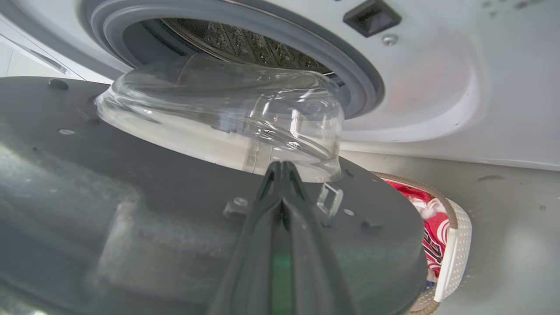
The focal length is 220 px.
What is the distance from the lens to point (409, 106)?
8.30 inches

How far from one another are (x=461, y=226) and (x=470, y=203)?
117mm

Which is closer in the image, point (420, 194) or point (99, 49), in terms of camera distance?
point (99, 49)

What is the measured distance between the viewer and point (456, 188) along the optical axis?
458mm

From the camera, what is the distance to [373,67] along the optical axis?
6.26 inches

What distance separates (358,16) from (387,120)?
0.613ft

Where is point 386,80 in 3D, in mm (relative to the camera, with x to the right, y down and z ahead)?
(88, -60, 172)

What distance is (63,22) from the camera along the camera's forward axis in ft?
0.618

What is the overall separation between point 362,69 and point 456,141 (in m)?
0.183

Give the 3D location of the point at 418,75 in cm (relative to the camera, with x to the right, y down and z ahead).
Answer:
(10.1, -5.7, 15.2)

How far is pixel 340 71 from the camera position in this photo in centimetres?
17.5

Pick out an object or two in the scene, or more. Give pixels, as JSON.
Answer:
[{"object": "glass bowl", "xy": [219, 113]}]

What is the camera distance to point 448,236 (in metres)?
0.356

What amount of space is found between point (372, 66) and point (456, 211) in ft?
1.177

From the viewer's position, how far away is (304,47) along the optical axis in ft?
0.501

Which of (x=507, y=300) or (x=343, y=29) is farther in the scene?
(x=507, y=300)

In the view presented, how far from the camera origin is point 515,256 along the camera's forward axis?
36.0cm
